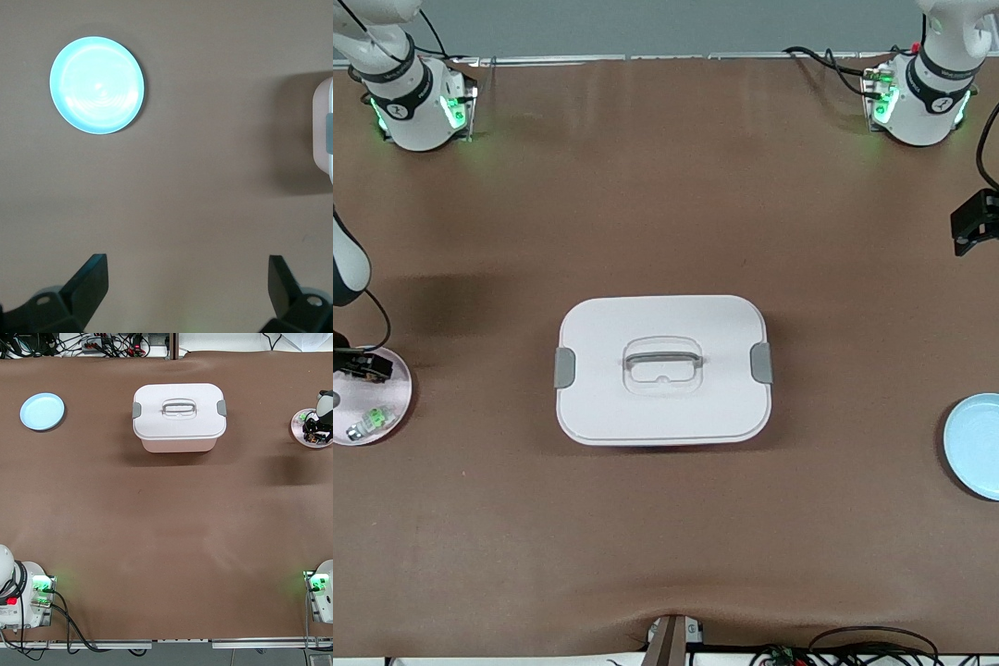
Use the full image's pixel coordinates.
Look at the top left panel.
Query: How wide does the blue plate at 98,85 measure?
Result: Around 18.8 cm, I'd say.
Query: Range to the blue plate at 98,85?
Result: Close to 54.5 cm.
